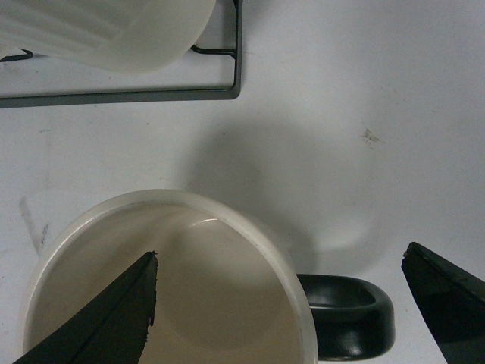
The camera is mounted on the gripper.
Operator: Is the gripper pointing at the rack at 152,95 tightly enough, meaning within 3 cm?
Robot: No
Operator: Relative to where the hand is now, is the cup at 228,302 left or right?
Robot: The cup at 228,302? left.
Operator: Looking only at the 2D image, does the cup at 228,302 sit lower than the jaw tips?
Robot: Yes.
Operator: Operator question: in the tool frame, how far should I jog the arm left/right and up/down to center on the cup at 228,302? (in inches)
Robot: It's 1 in left and 3 in down in the gripper's frame.
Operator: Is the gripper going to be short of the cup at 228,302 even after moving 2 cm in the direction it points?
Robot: Yes
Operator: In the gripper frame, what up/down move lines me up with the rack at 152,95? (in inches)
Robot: Move 1 in up.
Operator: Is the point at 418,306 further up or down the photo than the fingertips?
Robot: The point at 418,306 is further down in the photo.
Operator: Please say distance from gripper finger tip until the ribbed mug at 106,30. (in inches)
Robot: approx 3 in
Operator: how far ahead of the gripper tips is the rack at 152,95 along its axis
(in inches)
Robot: 5 in in the pointing direction.
